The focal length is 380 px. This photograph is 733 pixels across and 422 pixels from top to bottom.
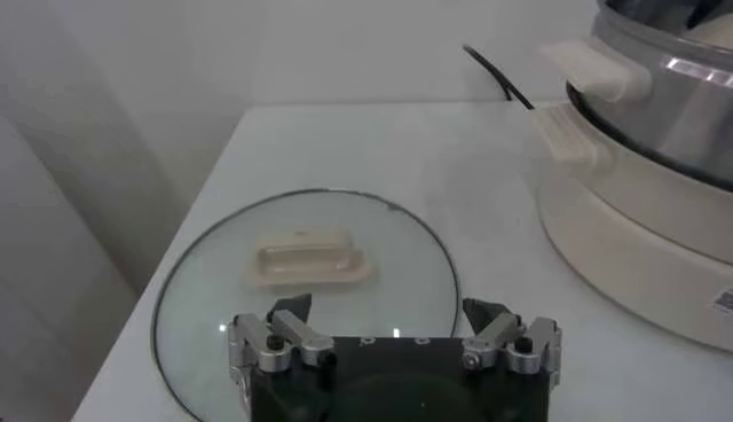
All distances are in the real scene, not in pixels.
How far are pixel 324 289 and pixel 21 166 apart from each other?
1.682 ft

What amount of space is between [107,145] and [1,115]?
16.3 centimetres

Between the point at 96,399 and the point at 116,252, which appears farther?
the point at 116,252

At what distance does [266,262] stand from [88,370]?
544 mm

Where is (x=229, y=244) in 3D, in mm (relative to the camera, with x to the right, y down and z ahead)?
(-148, 34, 402)

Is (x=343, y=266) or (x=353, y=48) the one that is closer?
(x=343, y=266)

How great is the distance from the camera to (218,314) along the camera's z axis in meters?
0.34

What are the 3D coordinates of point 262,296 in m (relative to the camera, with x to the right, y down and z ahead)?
(-0.099, 0.078, 0.352)

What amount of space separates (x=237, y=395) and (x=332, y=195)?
0.24 metres

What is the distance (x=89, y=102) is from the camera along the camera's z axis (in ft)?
2.06

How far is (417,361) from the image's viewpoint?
149 mm

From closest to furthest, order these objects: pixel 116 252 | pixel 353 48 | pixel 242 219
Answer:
1. pixel 242 219
2. pixel 353 48
3. pixel 116 252

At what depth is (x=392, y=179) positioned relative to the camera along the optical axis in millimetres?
490

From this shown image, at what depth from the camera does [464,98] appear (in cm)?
64.6

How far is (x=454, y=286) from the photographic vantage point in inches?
14.18

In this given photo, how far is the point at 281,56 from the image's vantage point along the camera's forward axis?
0.59 m

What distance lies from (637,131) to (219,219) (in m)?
0.41

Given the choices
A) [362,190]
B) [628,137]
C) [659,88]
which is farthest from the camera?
[362,190]

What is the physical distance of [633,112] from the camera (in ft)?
0.89

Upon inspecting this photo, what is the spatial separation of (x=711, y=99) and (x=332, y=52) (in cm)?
48.3

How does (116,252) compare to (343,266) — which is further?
(116,252)

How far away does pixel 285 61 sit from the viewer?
0.60m

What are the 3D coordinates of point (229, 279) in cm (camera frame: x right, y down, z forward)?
(-13.6, 6.5, 36.9)
